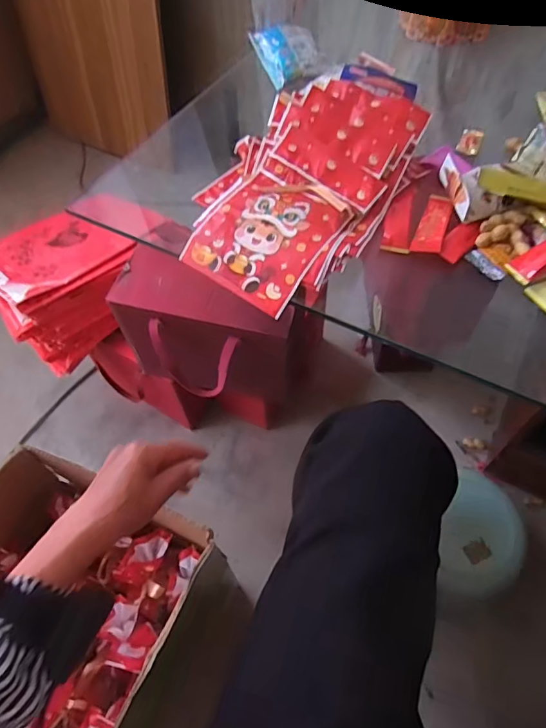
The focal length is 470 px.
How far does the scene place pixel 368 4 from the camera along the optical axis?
931 mm

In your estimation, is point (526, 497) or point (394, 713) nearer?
point (394, 713)

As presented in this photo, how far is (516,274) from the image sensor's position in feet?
1.611

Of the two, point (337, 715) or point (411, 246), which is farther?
point (411, 246)

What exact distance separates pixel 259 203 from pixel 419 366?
0.536 metres

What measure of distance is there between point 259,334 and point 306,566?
0.298 metres

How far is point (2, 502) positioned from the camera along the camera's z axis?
2.008 ft

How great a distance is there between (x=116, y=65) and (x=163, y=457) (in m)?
1.173

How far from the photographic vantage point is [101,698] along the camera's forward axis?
618 millimetres

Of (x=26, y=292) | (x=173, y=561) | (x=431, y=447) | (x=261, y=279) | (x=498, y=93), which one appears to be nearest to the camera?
(x=431, y=447)

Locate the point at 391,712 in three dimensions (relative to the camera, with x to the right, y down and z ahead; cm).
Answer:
(9.4, 27.6, 37.4)

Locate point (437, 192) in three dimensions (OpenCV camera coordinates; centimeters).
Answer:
(20.1, -20.9, 57.6)

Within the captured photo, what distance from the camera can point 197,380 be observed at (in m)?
0.682

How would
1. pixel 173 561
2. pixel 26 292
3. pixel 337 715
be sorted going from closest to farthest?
pixel 337 715, pixel 173 561, pixel 26 292

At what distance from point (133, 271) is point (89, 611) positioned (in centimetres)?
44.6

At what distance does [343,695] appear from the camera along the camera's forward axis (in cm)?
35.1

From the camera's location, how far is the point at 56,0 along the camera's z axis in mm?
1135

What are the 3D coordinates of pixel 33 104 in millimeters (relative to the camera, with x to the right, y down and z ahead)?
(-735, -796, 1446)

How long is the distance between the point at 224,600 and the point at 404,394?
544 mm

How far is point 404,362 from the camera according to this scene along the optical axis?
3.095ft

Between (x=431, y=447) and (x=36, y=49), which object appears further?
(x=36, y=49)

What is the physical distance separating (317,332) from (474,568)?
520mm

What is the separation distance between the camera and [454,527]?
2.335ft
